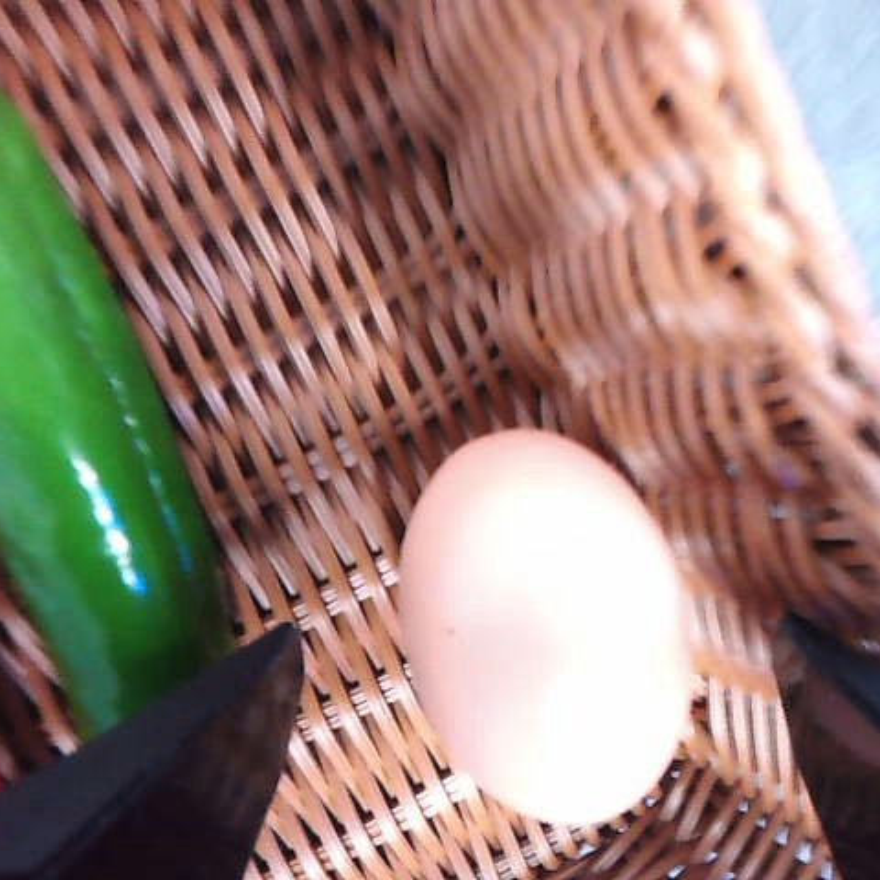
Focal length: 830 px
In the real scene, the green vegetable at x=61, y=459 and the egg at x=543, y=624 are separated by 2.7 in, point to point.
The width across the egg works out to 1.8 in.
